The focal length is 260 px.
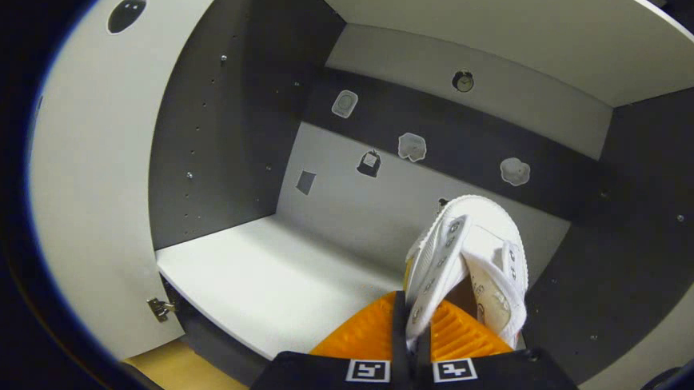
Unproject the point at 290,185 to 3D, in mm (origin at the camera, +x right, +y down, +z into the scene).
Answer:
(-108, -18, 474)

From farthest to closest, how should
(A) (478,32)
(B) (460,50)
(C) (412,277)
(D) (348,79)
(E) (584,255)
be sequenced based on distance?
(D) (348,79), (B) (460,50), (A) (478,32), (E) (584,255), (C) (412,277)

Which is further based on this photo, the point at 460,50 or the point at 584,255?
the point at 460,50

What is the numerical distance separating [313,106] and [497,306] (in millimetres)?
424

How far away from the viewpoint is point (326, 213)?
45.3 cm

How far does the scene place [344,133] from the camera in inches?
16.17

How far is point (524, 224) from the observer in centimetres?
31.7

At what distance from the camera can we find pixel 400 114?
0.366 meters

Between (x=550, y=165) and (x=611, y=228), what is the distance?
152 mm

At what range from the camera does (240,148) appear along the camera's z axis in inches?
13.56

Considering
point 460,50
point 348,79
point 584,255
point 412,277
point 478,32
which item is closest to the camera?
point 412,277

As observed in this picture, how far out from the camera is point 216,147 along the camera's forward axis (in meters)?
0.301

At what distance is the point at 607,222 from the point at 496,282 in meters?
0.237

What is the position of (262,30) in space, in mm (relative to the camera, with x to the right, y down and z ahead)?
(-126, -229, 250)

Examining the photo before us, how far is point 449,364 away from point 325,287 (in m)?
0.297

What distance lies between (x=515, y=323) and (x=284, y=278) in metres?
0.302

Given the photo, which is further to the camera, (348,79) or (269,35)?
(348,79)

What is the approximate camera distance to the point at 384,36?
1.146 feet

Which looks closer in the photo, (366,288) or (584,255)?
(584,255)

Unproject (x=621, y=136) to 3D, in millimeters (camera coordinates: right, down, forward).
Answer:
(363, -84, 180)

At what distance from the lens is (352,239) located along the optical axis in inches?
17.42

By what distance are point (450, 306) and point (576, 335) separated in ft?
0.699

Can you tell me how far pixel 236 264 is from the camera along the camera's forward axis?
1.063 ft
